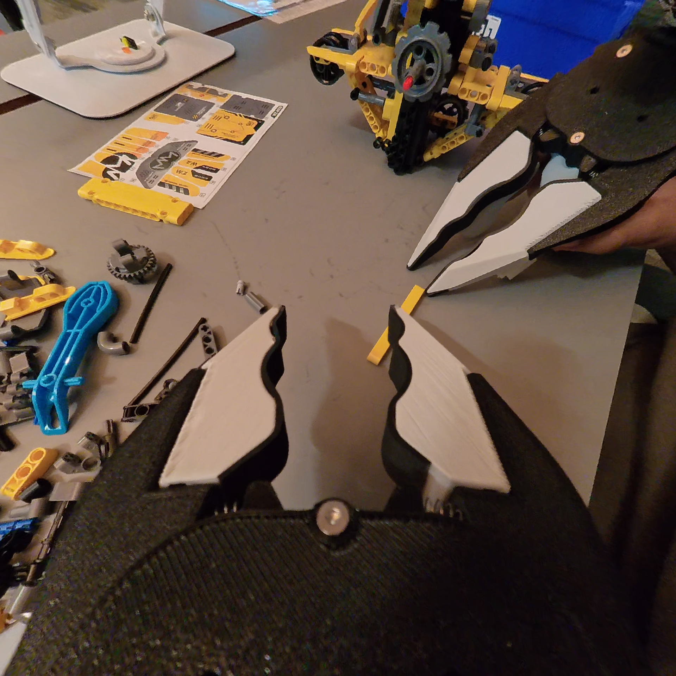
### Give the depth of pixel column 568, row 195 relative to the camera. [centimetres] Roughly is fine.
approx. 16 cm

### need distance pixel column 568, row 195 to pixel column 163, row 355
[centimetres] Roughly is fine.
approx. 26 cm

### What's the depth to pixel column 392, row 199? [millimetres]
approx. 262 mm

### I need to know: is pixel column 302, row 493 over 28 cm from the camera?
no

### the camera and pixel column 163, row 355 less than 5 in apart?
no

